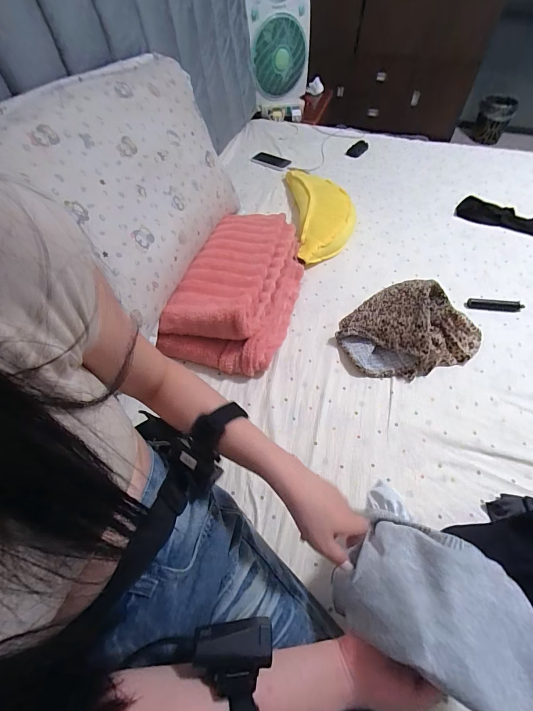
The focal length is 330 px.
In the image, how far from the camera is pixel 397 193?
3.747 ft

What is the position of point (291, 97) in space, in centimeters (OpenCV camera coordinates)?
(12.4, -129.5, 167.8)

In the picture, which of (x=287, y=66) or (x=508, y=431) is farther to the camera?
(x=287, y=66)

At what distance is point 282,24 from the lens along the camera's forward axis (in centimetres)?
140.4

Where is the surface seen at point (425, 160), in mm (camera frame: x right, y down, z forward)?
(607, -747, 1279)

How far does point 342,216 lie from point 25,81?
72.6 cm

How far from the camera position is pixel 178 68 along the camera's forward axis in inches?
31.66

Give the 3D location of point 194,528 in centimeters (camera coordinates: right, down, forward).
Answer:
(-8.0, 19.1, 36.9)

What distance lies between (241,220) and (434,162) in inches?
34.39

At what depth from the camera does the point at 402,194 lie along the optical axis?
44.78 inches

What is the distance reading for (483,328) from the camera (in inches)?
30.66

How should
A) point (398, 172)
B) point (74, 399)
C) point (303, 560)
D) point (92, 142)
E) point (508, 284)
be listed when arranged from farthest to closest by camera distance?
point (398, 172)
point (508, 284)
point (92, 142)
point (303, 560)
point (74, 399)

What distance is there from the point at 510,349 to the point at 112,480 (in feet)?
2.734

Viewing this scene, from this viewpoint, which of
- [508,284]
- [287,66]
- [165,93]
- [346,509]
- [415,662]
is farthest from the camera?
[287,66]

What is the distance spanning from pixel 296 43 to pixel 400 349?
155.9 cm

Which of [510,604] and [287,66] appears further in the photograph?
[287,66]

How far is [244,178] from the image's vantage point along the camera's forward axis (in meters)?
1.190

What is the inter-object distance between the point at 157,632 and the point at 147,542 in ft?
0.252

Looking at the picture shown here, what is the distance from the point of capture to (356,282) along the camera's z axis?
0.867 metres

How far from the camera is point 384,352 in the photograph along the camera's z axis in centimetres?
69.9

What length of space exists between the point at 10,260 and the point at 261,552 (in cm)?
41.4

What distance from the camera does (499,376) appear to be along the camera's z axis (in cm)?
69.5

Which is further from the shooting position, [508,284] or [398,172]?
[398,172]
